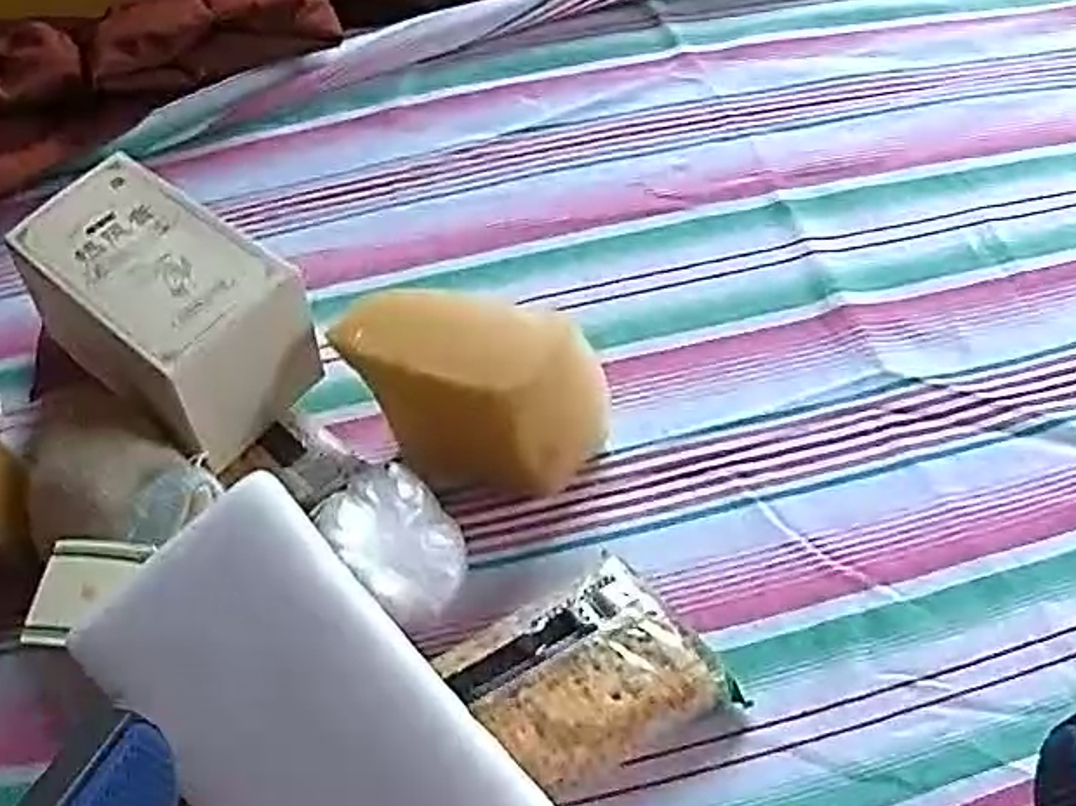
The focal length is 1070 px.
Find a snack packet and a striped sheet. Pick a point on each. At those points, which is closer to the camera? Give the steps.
Snack packet: pixel (593, 681), depth ≈ 26.2 cm
Striped sheet: pixel (974, 268), depth ≈ 38.2 cm
Depths: 26.2 < 38.2
Answer: snack packet
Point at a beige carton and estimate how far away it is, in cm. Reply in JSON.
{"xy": [155, 301], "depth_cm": 29.1}
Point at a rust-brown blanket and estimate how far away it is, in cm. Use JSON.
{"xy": [70, 75], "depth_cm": 46.1}
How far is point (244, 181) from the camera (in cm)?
44.7
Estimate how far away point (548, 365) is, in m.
0.295
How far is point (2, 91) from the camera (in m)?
0.445
